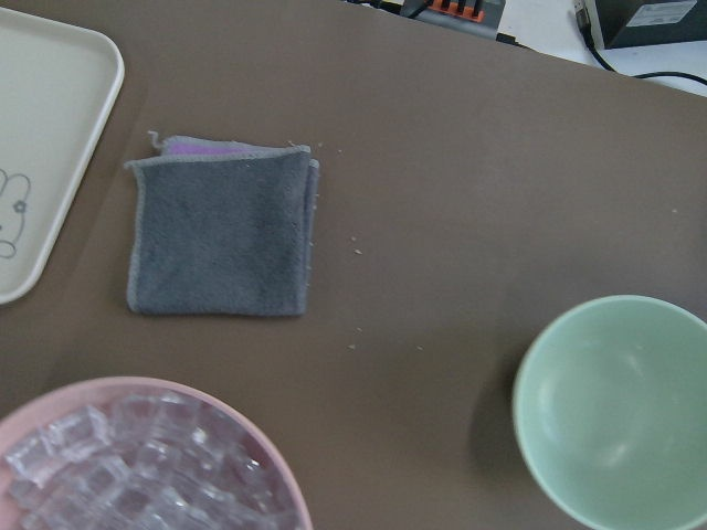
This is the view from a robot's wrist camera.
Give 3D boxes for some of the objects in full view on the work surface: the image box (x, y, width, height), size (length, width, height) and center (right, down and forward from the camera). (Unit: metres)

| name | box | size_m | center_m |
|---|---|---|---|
| gray cloth | [126, 146, 192, 170] | [0.129, 0.119, 0.017] | [-0.092, -0.024, 0.361] |

